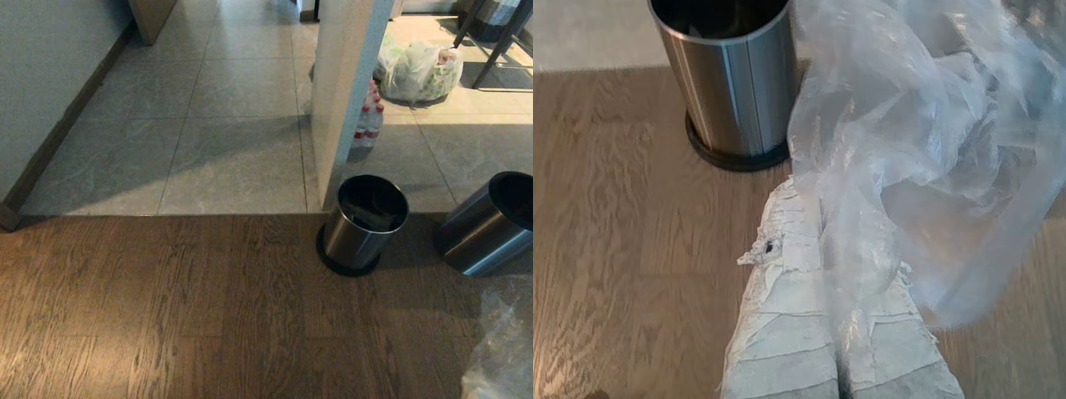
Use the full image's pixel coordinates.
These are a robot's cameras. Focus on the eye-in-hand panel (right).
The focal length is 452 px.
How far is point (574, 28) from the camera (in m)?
0.964
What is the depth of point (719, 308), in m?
0.710
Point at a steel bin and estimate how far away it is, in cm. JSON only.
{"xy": [728, 58], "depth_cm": 56.5}
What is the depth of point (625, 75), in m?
0.905
